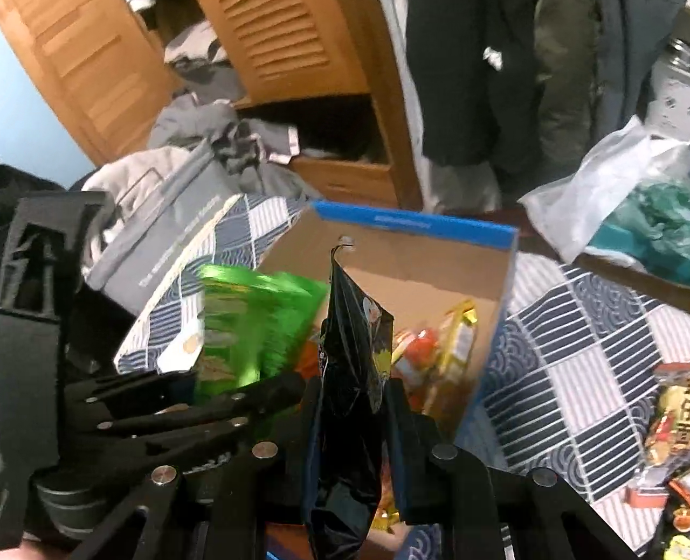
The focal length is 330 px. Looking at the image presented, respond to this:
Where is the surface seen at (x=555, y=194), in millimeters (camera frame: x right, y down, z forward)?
(311, -134, 413)

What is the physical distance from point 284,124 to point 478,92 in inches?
26.79

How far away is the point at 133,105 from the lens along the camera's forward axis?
83.7 cm

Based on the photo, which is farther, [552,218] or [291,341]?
[552,218]

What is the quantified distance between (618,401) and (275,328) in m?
0.320

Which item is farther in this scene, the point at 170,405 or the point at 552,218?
the point at 552,218

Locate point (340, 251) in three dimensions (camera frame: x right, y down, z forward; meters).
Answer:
(-0.005, -0.036, 0.417)

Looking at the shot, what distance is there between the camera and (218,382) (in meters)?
0.176

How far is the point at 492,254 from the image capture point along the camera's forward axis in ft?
0.924

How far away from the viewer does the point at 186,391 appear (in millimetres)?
169

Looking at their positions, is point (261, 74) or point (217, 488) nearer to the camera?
point (217, 488)

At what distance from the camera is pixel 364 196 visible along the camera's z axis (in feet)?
2.995

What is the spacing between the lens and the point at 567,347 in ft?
0.879

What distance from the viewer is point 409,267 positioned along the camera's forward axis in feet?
1.207

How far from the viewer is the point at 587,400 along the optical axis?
236 mm

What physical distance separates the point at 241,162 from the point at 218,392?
855 millimetres

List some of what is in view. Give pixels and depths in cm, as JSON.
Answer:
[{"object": "checked blue-and-white cover", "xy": [574, 366], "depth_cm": 25.6}, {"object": "black snack pouch", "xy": [353, 399], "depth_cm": 10.8}]

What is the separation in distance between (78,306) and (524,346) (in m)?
0.745
